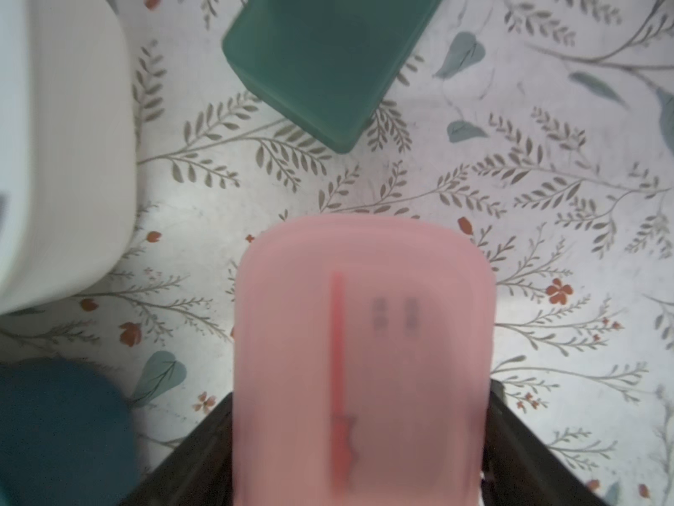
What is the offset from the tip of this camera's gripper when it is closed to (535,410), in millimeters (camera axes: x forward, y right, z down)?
(55, 103, 33)

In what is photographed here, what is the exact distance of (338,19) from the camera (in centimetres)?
13.1

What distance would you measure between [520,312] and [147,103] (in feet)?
0.736

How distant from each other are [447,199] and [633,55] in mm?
137

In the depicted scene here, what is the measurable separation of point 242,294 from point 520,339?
5.89 inches

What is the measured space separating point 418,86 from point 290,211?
0.094m

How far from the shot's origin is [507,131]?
5.88 inches

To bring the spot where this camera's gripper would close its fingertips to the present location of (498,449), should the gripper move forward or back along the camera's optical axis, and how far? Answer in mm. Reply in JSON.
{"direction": "back", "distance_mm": 19}

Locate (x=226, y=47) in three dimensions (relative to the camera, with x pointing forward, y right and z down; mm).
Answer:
(129, -49, -86)

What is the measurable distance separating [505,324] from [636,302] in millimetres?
79

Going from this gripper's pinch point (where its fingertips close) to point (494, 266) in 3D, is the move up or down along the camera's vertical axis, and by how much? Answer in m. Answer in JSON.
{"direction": "up", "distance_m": 0.042}

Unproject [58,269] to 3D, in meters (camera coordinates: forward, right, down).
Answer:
(0.104, -0.093, 0.005)

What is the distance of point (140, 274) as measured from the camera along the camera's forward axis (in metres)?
0.152

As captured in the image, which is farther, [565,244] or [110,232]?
[565,244]

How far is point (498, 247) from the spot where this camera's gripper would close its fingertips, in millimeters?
111

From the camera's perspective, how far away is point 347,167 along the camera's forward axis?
5.95 inches

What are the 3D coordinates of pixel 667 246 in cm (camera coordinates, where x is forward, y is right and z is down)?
(14.8, 19.2, -0.4)

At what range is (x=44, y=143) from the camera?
9.1 centimetres

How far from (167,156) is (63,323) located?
9.3 centimetres

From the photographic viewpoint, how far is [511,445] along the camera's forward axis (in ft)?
0.236

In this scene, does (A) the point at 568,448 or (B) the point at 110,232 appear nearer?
(B) the point at 110,232

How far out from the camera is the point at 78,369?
0.149 metres

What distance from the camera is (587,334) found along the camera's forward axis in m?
0.150

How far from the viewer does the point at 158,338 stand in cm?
15.2
